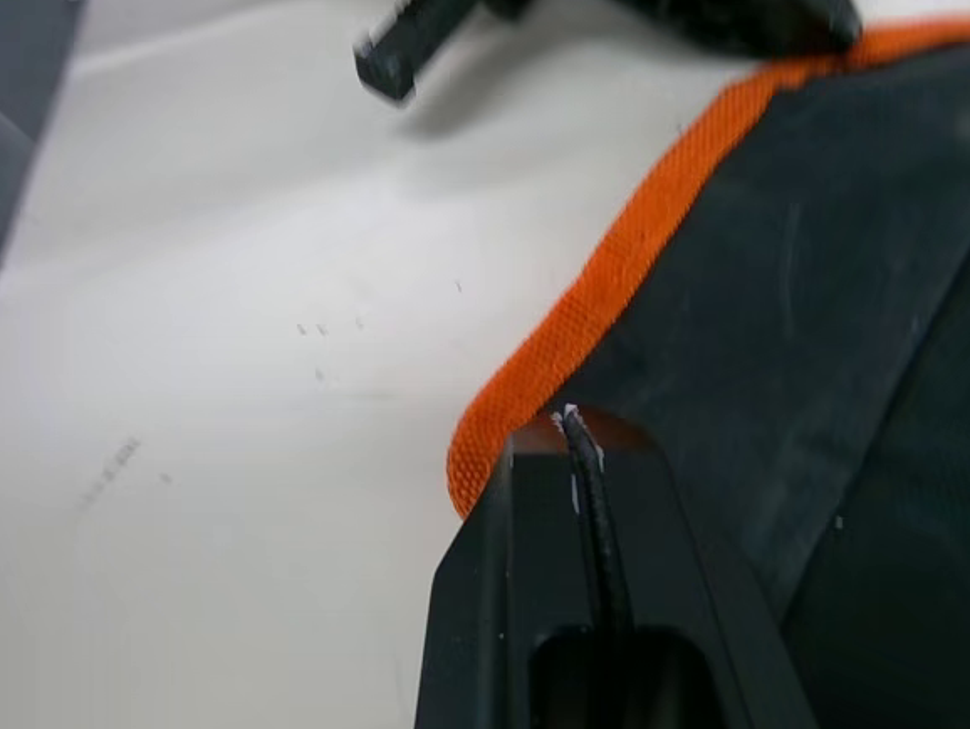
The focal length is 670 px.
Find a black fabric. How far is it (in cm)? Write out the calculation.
Location: (762, 348)
Edge pixels: (687, 220), (920, 342)
Span in pixels = √((920 - 687)² + (342 - 220)²) = 263 px
Physical span ≈ 4.5 cm
Depth = focal length · physical span / span in pixels = 670 · 4.5 / 263 = 11.5 cm
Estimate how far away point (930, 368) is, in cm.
10.3
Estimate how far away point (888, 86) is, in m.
0.13
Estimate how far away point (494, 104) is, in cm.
16.9
